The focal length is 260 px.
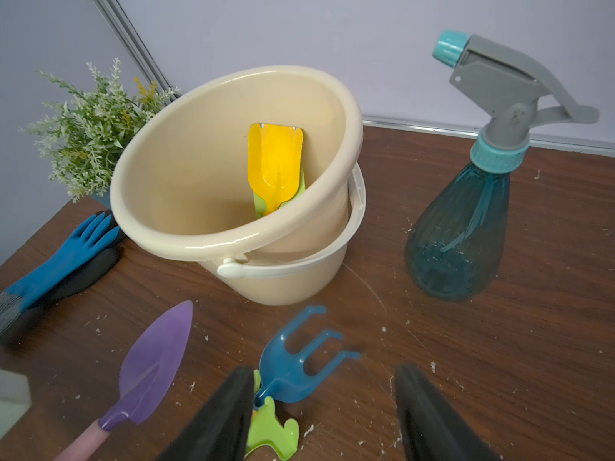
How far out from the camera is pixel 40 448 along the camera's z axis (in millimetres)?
295

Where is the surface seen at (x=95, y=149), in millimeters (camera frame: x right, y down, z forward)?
(-247, -88, 307)

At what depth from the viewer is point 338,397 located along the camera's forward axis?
268 millimetres

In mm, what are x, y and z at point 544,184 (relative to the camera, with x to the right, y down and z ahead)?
(345, -62, 368)

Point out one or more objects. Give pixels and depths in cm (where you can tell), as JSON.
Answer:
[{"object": "lime-green trowel", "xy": [301, 187]}, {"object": "blue-and-grey glove", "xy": [59, 263], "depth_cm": 42.1}, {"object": "potted plant", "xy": [91, 131], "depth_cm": 30.0}, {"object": "teal spray bottle", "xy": [458, 239], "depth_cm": 22.2}, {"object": "cream bucket", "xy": [178, 239], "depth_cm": 18.0}, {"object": "yellow trowel", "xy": [275, 167], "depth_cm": 32.8}]

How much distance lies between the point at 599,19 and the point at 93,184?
62.3 centimetres

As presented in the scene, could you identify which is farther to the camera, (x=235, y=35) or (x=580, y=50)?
(x=235, y=35)

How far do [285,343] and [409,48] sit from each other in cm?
43.3

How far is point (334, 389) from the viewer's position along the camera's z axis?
0.272m

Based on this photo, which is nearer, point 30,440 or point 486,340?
point 486,340

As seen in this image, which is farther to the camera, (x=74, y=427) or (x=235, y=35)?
(x=235, y=35)

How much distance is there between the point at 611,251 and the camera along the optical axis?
29.7 centimetres

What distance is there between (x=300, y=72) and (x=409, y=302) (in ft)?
0.874

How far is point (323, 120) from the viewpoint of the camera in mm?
261

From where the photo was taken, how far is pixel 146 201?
245mm

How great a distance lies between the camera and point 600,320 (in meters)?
0.260

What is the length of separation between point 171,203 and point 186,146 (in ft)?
0.214

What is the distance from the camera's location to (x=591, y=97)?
1.100 ft
